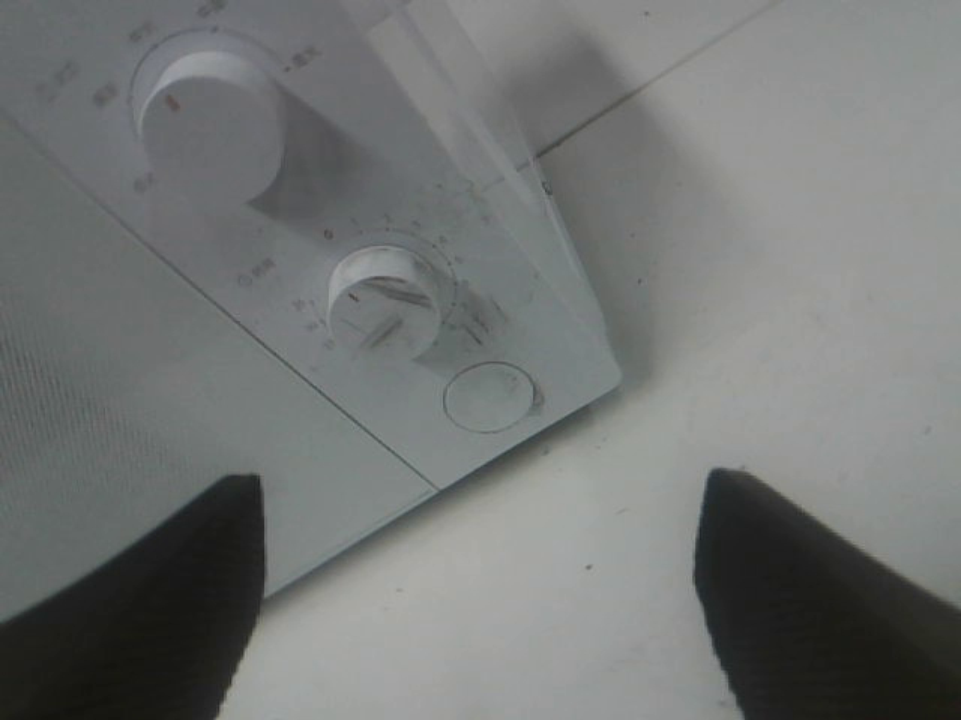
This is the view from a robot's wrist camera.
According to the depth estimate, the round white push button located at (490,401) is 28.9 cm from the camera.
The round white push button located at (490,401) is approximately 3.5 cm in width.
